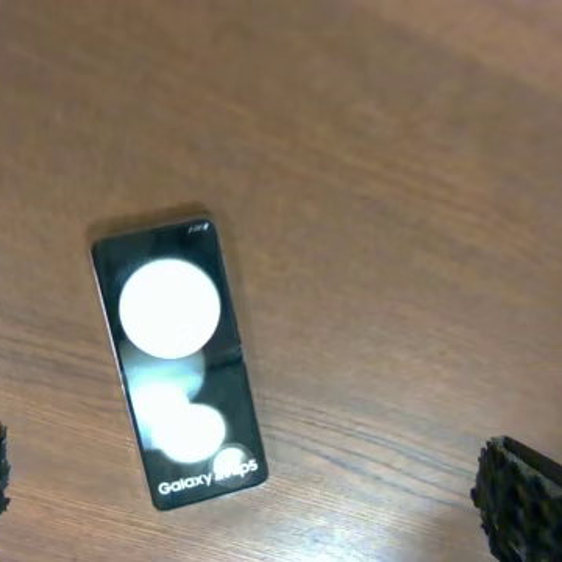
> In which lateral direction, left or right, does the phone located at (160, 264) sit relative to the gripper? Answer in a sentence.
To reach the phone located at (160, 264), the hand has to go left.
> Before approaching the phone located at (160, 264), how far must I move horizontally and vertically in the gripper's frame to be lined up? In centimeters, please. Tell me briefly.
You'd move 5.5 cm left and 5.3 cm down.
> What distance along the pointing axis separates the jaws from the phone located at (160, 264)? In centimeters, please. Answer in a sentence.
To be level with the phone located at (160, 264), the gripper must still advance 21.0 cm.
